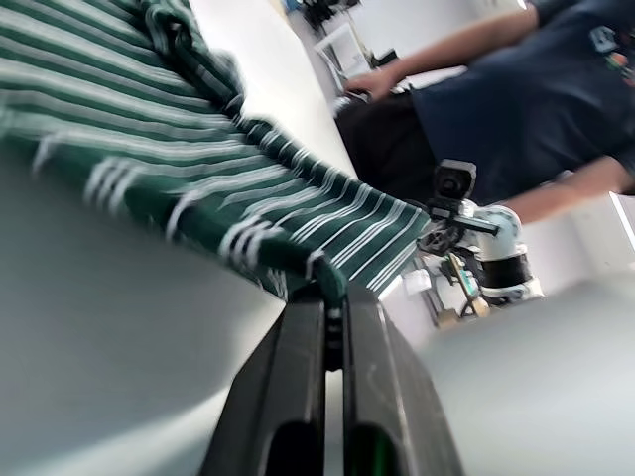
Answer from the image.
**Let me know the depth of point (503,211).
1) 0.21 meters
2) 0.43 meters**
2) 0.43 meters

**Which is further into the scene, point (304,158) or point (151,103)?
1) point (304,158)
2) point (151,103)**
1) point (304,158)

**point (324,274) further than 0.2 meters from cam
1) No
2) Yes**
1) No

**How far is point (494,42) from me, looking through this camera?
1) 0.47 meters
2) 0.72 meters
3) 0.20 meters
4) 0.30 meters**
2) 0.72 meters

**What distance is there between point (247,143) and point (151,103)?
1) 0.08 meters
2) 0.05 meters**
1) 0.08 meters

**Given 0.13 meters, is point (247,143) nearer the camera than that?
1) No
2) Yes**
1) No

